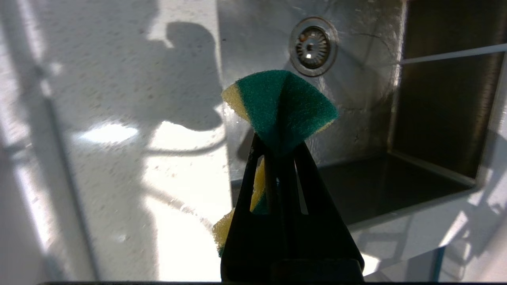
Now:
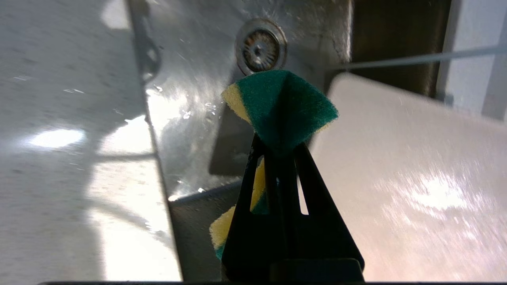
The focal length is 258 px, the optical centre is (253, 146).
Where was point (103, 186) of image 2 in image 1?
[182, 146]
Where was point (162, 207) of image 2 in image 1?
[227, 171]
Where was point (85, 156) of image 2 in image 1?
[171, 118]
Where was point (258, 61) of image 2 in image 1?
[309, 56]
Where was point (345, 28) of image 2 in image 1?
[398, 28]
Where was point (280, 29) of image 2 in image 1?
[332, 27]
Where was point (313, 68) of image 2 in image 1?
[363, 66]
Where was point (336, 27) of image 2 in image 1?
[389, 27]
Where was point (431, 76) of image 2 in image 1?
[493, 73]
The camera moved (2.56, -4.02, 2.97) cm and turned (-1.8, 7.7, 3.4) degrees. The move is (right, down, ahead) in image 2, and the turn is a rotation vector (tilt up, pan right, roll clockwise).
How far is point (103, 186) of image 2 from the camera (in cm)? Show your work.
In image 1: (182, 146)
Lens distortion: small
Without the rotation = (182, 146) rotated by (1.8, -7.7, -3.4) degrees = (143, 143)
Shift in y = 143 - 186 = -43 px
Pixels from centre = 143 - 146 = -3 px
Depth = (focal length × move down - pixels from centre × move ahead) / shift = (258 × (-4.02) - (-3) × 2.97) / (-43) = (-1037.16 - (-8.91)) / (-43) = -1028.25 / (-43) = 23.9 cm
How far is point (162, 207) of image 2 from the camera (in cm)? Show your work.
In image 1: (227, 171)
Lens distortion: small
Without the rotation = (227, 171) rotated by (1.8, -7.7, -3.4) degrees = (193, 166)
Shift in y = 166 - 207 = -41 px
Pixels from centre = 166 - 146 = 20 px
Depth = (focal length × move down - pixels from centre × move ahead) / shift = (258 × (-4.02) - 20 × 2.97) / (-41) = (-1037.16 - 59.4) / (-41) = -1096.56 / (-41) = 26.7 cm
